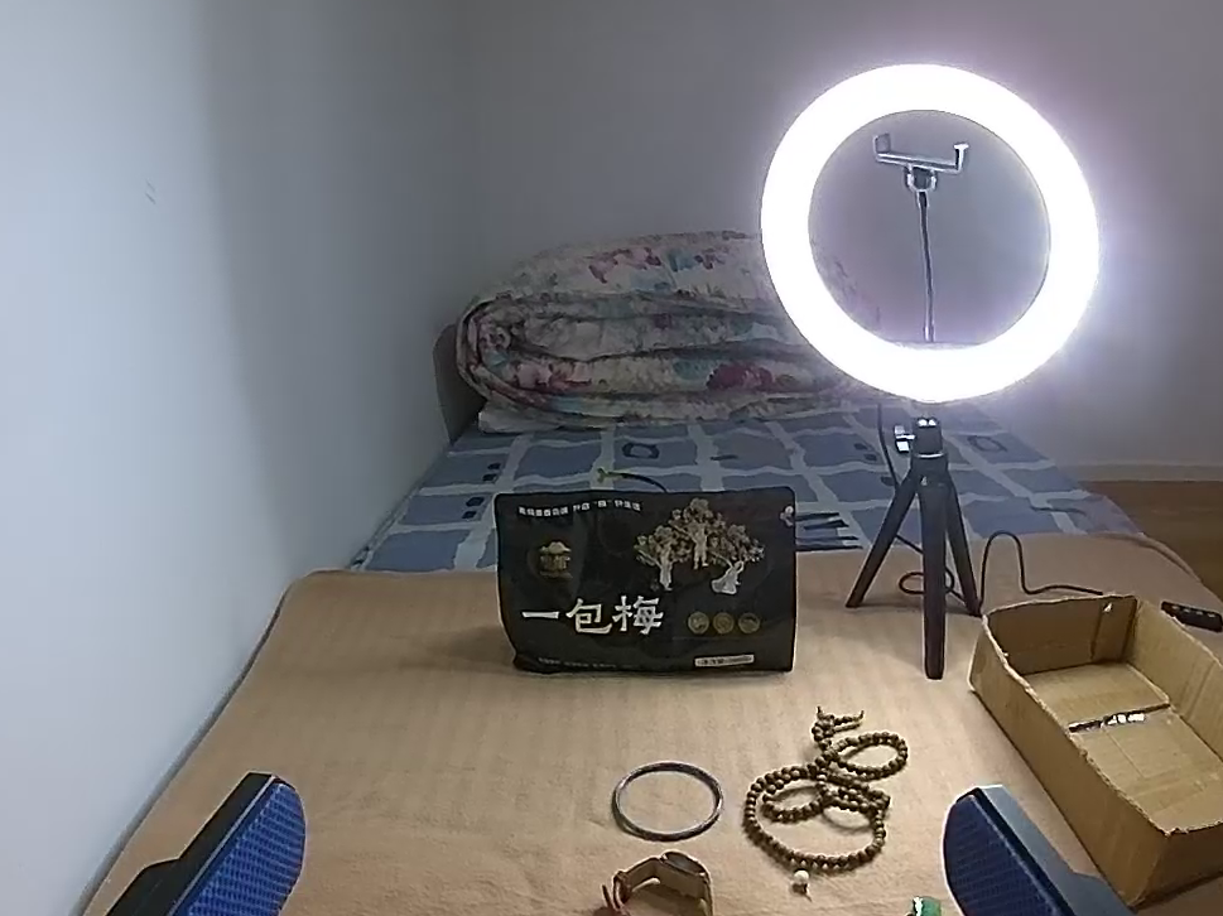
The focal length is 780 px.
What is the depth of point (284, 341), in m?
0.752
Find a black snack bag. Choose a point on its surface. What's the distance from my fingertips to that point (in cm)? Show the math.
Where the fingertips would meet: pixel (615, 770), depth ≈ 13.1 cm
Black snack bag: pixel (646, 584), depth ≈ 61.4 cm
Forward = object depth − fingertip depth = 61.4 − 13.1 = 48.3 cm
Right of the fingertips ≈ 2.4 cm
Down from the fingertips ≈ -2.1 cm
Total distance = √(forward² + right² + down²) = √(48.3² + 2.4² + (-2.1)²) = 48.4 cm
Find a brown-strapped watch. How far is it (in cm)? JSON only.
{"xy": [665, 902], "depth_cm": 41.3}
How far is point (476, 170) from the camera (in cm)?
155.3
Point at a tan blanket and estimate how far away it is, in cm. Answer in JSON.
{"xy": [413, 780], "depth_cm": 51.9}
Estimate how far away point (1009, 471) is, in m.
1.066
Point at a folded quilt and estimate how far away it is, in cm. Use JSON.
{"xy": [640, 338], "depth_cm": 131.7}
